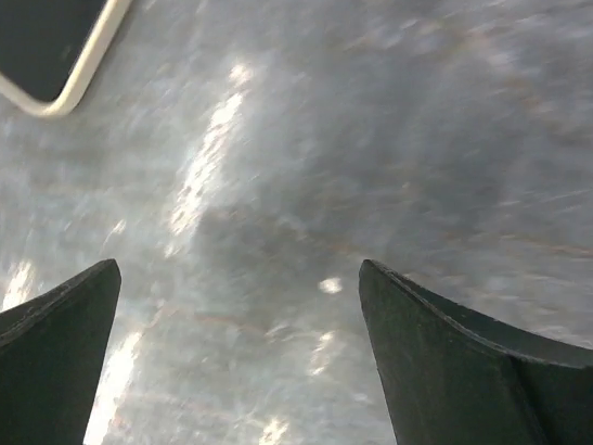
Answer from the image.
(1) how far is the phone @ 27,17 off the gripper centerline, left or right? Roughly is fine.
Solution: Left: 9 cm.
(2) By how much should the gripper move forward to bring its tips level with the phone @ 27,17? Roughly is fine.
Solution: About 10 cm.
